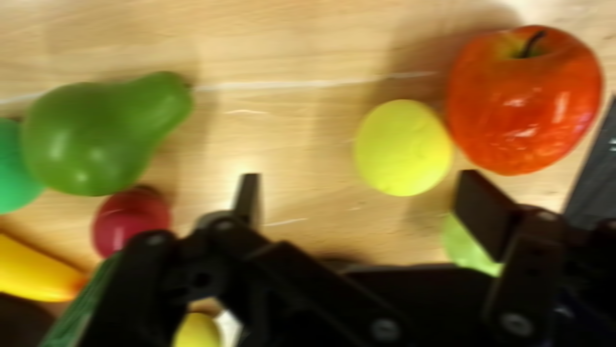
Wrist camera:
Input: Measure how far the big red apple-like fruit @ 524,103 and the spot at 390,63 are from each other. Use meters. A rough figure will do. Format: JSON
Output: {"answer_m": 0.08}
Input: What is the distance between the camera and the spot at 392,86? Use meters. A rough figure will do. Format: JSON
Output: {"answer_m": 0.23}
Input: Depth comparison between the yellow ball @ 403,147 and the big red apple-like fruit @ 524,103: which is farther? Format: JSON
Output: {"answer": "yellow ball"}
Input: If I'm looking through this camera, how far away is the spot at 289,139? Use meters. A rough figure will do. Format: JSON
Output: {"answer_m": 0.25}
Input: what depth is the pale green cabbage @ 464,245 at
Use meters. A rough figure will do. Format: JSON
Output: {"answer_m": 0.27}
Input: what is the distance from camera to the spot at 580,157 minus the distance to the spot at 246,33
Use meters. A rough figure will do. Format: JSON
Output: {"answer_m": 0.05}
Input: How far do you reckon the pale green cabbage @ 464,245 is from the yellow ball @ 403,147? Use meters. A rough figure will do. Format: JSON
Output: {"answer_m": 0.11}
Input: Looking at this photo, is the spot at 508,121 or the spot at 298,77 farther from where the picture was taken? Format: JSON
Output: {"answer": "spot at 298,77"}
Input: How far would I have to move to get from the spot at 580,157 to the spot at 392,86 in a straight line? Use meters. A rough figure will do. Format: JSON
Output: {"answer_m": 0.16}
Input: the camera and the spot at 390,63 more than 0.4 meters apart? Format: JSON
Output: {"answer": false}
